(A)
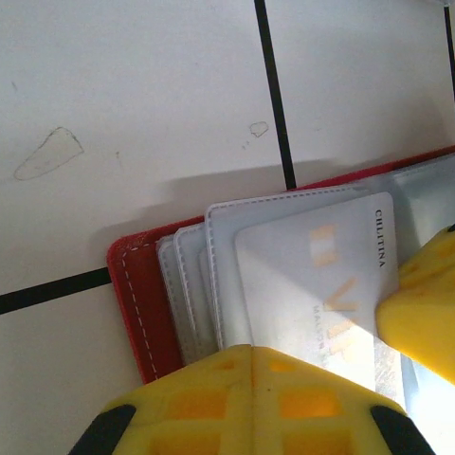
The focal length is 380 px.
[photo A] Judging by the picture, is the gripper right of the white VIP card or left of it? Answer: Left.
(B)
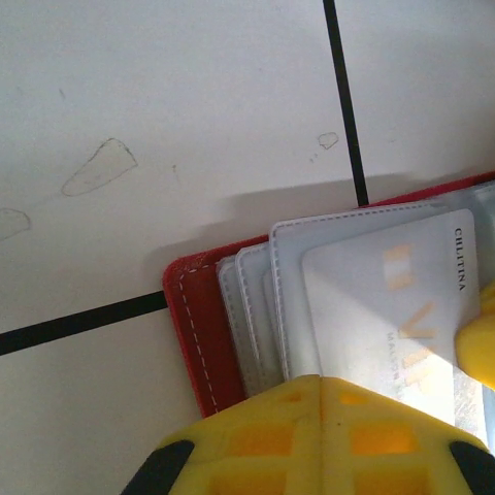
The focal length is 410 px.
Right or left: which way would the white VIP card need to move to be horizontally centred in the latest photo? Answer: Left.
